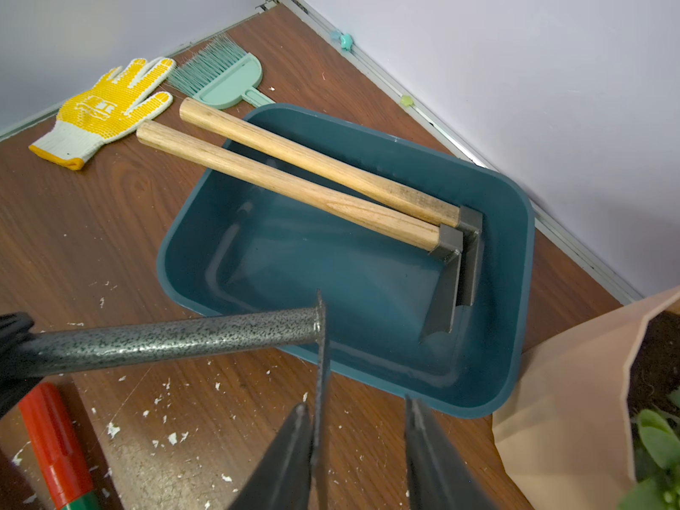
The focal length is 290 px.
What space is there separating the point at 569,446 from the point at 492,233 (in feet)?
0.77

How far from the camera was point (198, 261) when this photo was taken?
1.078ft

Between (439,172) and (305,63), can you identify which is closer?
(439,172)

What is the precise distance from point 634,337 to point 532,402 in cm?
9.0

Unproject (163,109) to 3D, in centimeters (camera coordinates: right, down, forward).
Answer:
(-27.3, -21.1, 45.4)

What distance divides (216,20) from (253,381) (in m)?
0.60

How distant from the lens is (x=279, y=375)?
0.31 m

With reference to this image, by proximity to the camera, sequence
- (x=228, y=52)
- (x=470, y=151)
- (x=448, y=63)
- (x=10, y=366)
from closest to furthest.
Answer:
(x=10, y=366), (x=448, y=63), (x=470, y=151), (x=228, y=52)

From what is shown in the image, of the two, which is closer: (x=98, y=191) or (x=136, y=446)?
(x=136, y=446)

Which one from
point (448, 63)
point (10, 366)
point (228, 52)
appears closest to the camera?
point (10, 366)

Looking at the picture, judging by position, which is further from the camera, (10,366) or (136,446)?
(136,446)

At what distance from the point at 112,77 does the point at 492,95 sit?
589 mm

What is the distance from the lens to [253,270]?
1.164ft

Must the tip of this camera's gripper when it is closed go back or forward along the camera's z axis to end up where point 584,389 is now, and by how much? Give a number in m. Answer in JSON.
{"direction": "forward", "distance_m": 0.070}

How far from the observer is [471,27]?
0.34 m

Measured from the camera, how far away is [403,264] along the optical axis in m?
0.36

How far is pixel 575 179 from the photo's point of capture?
0.34m

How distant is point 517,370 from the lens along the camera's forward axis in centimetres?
24.2

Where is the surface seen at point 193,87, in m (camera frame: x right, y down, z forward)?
(-0.236, -0.253, 0.473)

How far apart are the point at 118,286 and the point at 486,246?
1.476ft

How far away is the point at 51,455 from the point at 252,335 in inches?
10.21

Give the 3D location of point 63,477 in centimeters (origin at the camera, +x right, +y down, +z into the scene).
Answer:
(-24.4, 18.3, 26.0)

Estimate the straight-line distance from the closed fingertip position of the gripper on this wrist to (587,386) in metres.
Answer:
0.15

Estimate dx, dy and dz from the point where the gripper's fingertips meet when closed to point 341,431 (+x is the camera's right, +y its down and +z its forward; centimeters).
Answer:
(-0.6, 11.7, 19.6)

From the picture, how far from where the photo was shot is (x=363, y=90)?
485 mm

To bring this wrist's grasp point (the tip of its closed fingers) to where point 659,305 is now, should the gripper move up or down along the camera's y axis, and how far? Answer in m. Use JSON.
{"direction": "up", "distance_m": 0.025}

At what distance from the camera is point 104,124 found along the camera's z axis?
0.44 m
